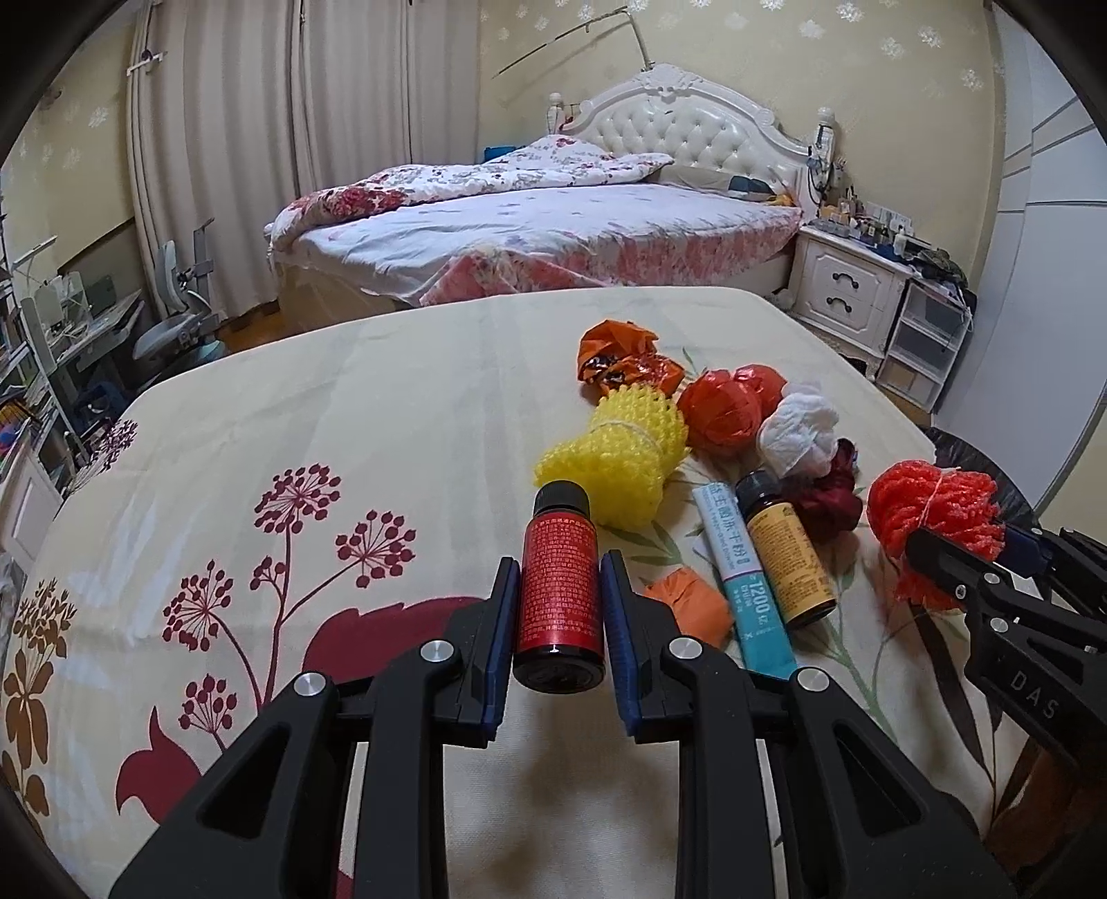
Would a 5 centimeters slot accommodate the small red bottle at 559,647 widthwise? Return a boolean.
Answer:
true
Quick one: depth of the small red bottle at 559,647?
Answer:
9.3 centimeters
